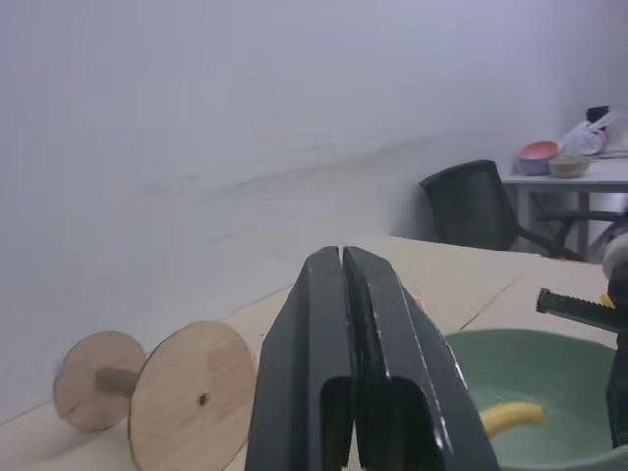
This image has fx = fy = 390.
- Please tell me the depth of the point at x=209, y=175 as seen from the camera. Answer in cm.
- 71.1 cm
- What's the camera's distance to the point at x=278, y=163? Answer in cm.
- 79.4 cm
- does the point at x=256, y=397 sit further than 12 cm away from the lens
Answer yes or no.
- no
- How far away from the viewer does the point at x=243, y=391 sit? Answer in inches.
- 16.0 in
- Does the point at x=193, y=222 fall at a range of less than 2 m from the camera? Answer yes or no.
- yes
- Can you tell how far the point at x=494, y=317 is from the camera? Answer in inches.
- 22.5 in
